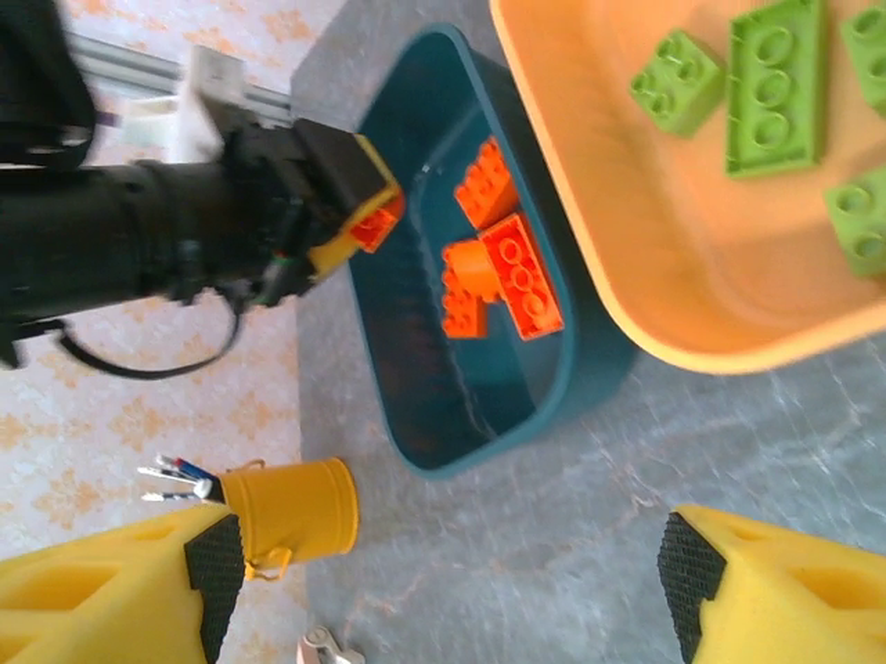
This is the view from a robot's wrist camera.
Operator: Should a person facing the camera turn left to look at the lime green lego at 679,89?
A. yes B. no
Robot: A.
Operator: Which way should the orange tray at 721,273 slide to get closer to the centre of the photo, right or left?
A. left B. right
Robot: A.
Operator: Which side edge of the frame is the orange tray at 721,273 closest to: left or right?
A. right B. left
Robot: A.
